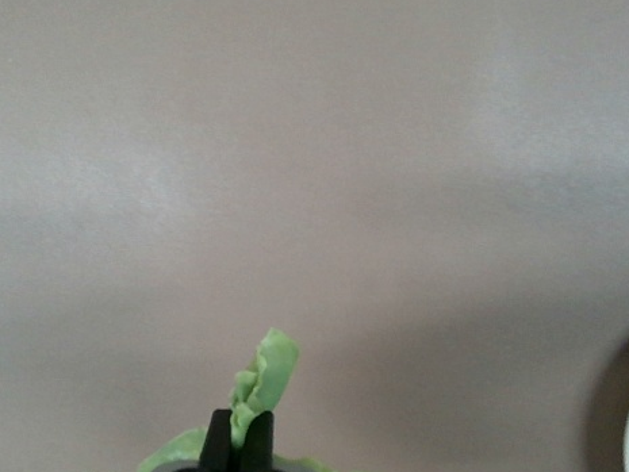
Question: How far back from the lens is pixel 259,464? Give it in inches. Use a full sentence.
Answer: In this image, the depth of pixel 259,464 is roughly 4.9 inches.

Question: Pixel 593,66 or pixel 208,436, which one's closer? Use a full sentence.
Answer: Between pixel 208,436 and pixel 593,66, the one more in the foreground is pixel 208,436.

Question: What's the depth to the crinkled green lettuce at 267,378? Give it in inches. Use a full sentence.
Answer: The camera's distance to the crinkled green lettuce at 267,378 comes out to 6.2 inches.

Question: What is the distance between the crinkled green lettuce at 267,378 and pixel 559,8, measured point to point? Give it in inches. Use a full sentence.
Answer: The real-world distance between the crinkled green lettuce at 267,378 and pixel 559,8 is approximately 11.5 inches.

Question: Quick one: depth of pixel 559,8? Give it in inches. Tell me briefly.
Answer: By my estimate, pixel 559,8 is 12.8 inches from the camera.

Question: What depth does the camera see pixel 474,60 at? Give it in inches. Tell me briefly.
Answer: Pixel 474,60 lies at roughly 13.0 inches from the camera.

